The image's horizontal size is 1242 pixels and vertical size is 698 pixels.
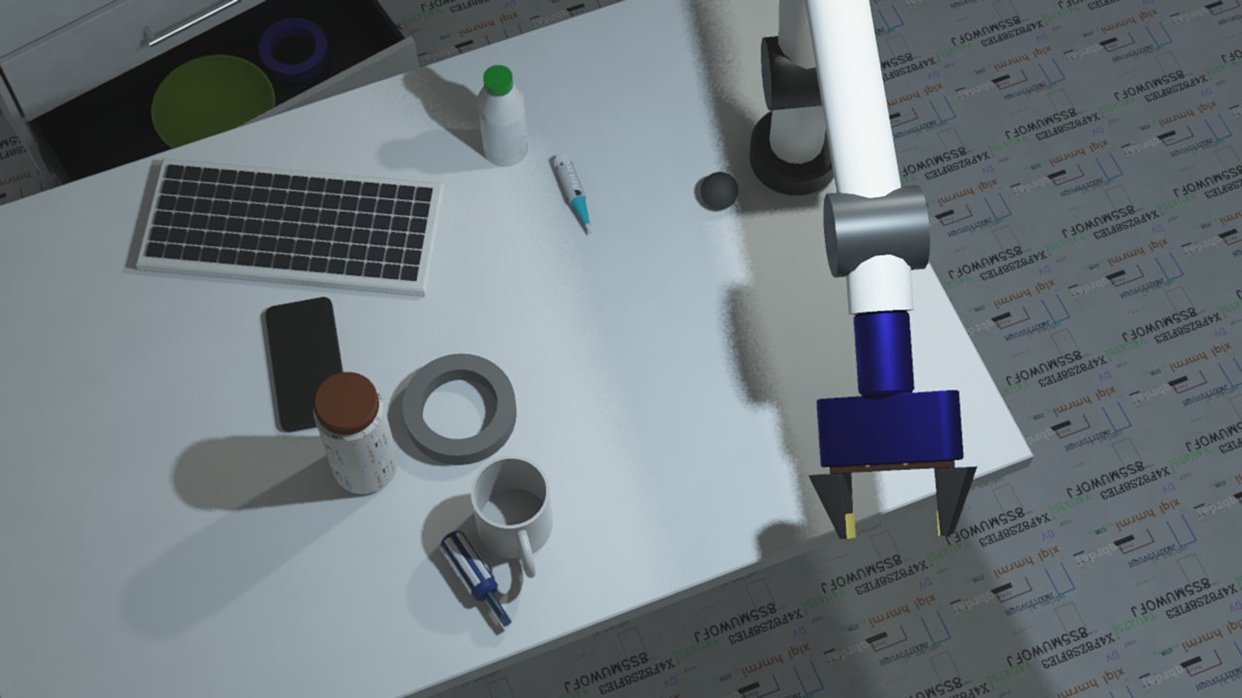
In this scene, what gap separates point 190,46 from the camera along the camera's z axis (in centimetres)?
319.4

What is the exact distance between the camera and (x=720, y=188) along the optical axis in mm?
2054

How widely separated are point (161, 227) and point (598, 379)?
1.589 feet

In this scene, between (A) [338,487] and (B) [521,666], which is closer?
(A) [338,487]

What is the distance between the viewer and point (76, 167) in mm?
3170

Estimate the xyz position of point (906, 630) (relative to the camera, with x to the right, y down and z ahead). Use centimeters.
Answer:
(40.6, 40.0, 282.4)

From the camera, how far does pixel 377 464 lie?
189.3 cm

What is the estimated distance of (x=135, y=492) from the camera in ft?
6.390

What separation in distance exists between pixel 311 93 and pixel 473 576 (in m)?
1.367

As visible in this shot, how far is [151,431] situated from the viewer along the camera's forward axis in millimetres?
1977

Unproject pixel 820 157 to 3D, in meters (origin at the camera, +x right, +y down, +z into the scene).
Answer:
(0.208, -0.200, 2.074)

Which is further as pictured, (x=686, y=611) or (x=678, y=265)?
(x=686, y=611)

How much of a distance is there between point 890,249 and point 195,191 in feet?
2.579

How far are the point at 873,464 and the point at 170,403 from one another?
72.8cm

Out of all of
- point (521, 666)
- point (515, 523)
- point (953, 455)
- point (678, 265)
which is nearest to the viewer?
point (953, 455)

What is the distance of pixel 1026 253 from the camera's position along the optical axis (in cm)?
310.0

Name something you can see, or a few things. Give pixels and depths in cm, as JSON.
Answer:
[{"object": "phone", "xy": [302, 357], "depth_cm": 200.4}, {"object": "marker", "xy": [572, 187], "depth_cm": 207.9}]

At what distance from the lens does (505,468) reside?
1895 millimetres
